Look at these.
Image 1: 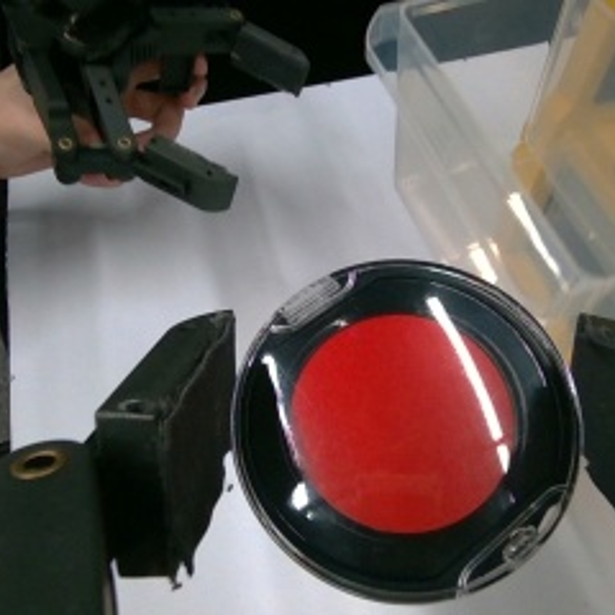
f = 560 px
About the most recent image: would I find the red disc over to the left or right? right
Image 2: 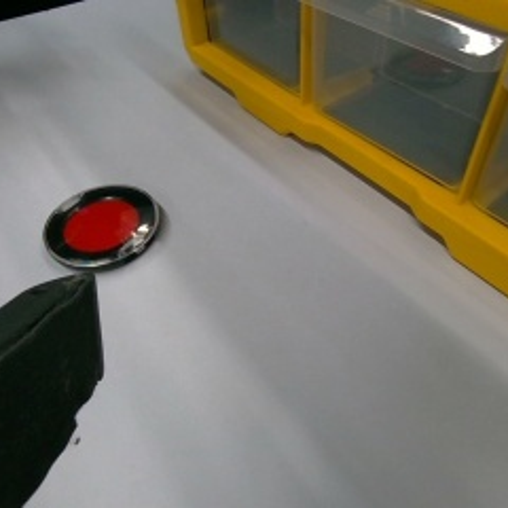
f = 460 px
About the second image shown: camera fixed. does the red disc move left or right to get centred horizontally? right
